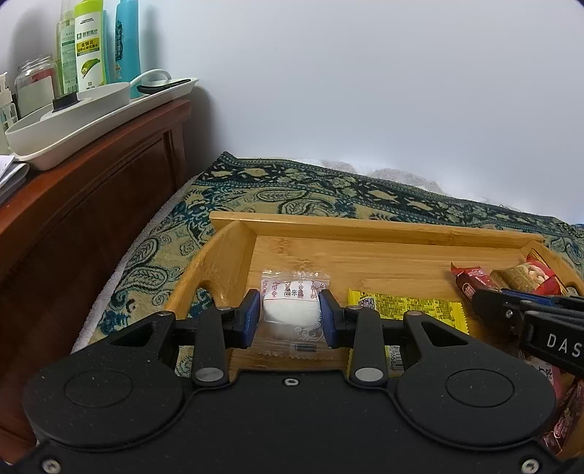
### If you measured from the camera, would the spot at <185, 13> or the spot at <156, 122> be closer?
the spot at <156, 122>

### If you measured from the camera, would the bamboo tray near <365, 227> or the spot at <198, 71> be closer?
the bamboo tray near <365, 227>

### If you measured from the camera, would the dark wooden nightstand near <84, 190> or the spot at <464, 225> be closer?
the dark wooden nightstand near <84, 190>

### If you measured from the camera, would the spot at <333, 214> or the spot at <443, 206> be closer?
the spot at <333, 214>

